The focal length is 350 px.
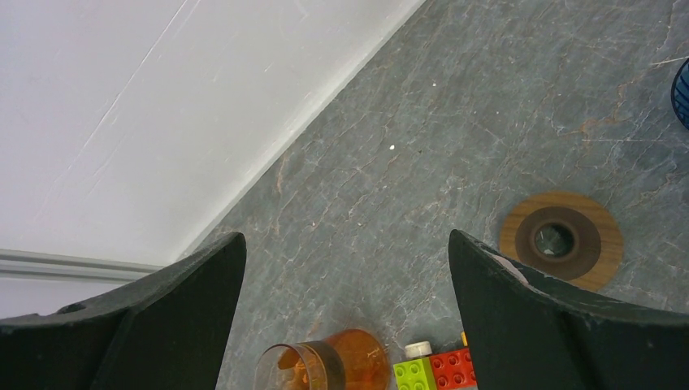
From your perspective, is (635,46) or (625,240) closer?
(625,240)

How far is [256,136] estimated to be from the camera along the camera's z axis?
0.584 m

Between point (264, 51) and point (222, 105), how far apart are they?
0.101 m

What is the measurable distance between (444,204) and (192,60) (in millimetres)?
370

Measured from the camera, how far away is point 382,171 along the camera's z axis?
1.545ft

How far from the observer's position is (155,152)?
1.723ft

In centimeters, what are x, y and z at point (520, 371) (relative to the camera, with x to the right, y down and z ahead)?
(4.2, 4.3, 8.6)

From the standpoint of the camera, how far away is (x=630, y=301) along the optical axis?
29.3 cm

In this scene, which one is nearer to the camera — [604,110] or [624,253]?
[624,253]

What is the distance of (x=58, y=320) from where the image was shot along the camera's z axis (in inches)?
2.48

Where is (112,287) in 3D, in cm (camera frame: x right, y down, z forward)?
(-42.9, 16.5, 62.9)

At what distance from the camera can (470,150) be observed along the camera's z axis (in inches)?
16.10

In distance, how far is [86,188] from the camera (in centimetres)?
51.7

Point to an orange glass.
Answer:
(324, 366)

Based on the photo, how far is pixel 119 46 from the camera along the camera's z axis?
40.9 centimetres

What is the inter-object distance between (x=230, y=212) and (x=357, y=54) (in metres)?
0.350

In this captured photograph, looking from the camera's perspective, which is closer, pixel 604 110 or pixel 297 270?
pixel 604 110

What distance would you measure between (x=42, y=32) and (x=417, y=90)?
43.0 centimetres
